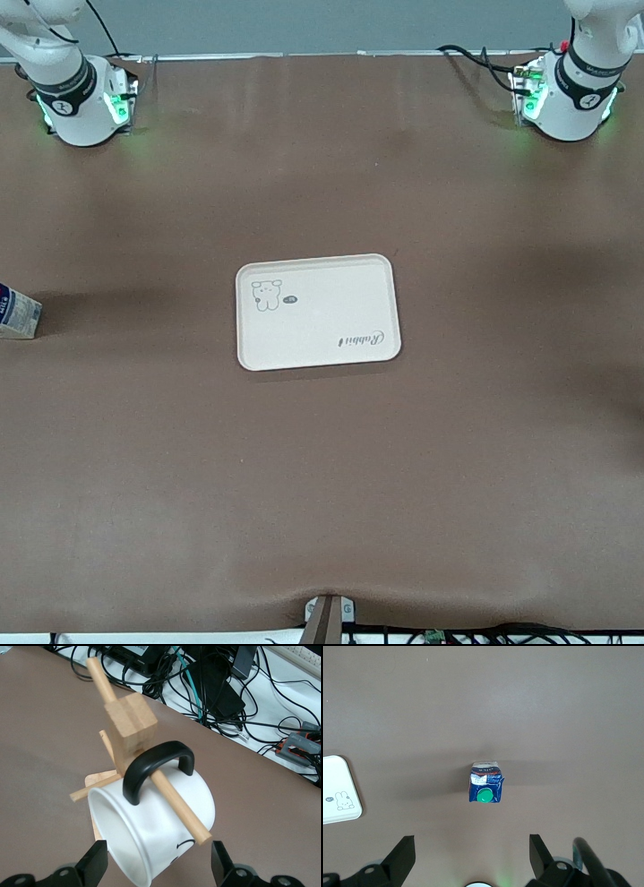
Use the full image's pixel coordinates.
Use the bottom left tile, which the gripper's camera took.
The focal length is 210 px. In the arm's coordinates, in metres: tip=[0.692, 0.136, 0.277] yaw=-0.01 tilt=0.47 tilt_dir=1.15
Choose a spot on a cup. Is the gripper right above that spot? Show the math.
Cup: pixel (160, 822)
Where the gripper would land: (159, 854)
Gap right in the image ≈ -0.002 m
Gap up in the image ≈ 0.022 m
Image right, in the arm's axes = (cos(yaw), sin(yaw)) = (cos(-0.01), sin(-0.01)) = (1.000, -0.010)
Image up, in the arm's axes = (-sin(yaw), cos(yaw)) = (0.010, 1.000)
Move = gap right × image right + gap up × image up = -0.002 × (1.000, -0.010) + 0.022 × (0.010, 1.000) = (-0.002, 0.022) m
New position = tip + move = (0.692, 0.136) + (-0.002, 0.022) = (0.690, 0.158) m
Length of the move = √((-0.002)² + 0.022²) = 0.022 m
Lined up (within 0.02 m)? 0.022 ≥ 0.02, so no
